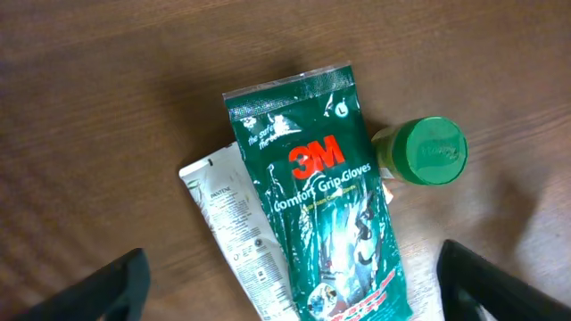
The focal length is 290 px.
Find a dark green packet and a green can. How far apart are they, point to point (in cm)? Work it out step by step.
Dark green packet: at (306, 148), depth ≈ 27.4 cm
Green can: at (421, 147), depth ≈ 26.8 cm
Difference across the image ≈ 10.7 cm
Depth difference = 27.4 - 26.8 = 0.6 cm
Straight-line distance = √(difference across the image² + depth difference²) = √(10.7² + 0.6²) = 10.7 cm
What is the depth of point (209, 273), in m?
0.31
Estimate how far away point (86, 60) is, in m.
0.30
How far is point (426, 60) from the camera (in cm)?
36.7
